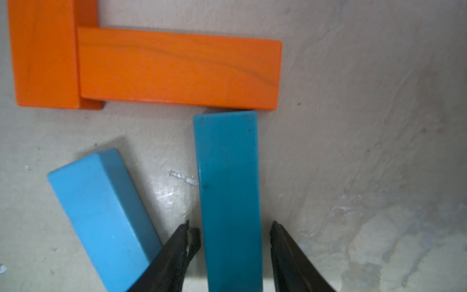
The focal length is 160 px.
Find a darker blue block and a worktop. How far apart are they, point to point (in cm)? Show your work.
Darker blue block: pixel (229, 177), depth ≈ 7.7 cm
Worktop: pixel (366, 126), depth ≈ 9.1 cm
Gap across the image ≈ 8.0 cm
Depth gap = 9.1 − 7.7 = 1.4 cm
Straight-line distance = √(gap across the image² + depth gap²) = √(8.0² + 1.4²) = 8.1 cm
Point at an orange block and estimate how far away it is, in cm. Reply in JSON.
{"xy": [177, 68], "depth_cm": 7.4}
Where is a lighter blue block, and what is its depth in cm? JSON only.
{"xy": [101, 214], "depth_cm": 8.1}
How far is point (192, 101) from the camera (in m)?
0.076
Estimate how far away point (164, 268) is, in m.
0.067
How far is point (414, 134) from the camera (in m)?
0.092
